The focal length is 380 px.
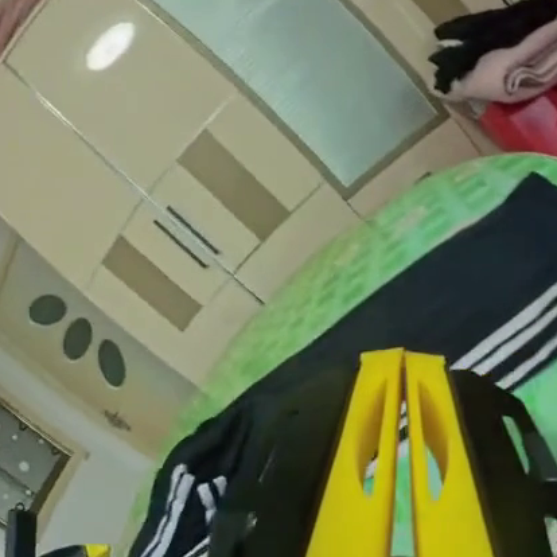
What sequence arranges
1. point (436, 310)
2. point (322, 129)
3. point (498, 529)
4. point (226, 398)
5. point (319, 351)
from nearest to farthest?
point (498, 529) < point (436, 310) < point (319, 351) < point (226, 398) < point (322, 129)

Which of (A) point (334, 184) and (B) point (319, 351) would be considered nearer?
(B) point (319, 351)

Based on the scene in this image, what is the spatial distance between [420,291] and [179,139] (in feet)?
3.751

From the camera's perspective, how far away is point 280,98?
124.0 centimetres

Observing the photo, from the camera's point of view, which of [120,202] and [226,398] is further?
[120,202]

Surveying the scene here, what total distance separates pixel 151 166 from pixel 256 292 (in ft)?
1.918

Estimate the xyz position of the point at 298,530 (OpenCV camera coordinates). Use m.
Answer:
(0.001, 0.048, 0.063)

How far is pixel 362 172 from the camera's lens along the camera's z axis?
126.7 centimetres

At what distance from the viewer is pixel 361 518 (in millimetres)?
62

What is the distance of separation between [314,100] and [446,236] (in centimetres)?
92.6

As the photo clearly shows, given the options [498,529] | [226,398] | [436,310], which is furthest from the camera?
[226,398]

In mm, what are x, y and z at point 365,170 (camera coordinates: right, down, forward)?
(268, -371, 1264)

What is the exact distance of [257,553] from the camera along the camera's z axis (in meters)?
0.060

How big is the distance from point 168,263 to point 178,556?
1.155 metres

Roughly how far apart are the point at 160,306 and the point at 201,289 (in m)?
0.177

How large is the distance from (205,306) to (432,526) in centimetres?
143.4

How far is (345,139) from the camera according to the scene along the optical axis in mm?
1249

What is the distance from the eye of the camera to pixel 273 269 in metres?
1.394

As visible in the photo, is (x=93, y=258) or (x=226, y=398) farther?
(x=93, y=258)

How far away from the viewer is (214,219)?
136.6 centimetres

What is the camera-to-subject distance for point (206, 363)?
5.043 ft

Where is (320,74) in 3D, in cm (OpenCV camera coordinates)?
(9.1, -67.2, 120.5)

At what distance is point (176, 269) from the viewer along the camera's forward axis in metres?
1.427
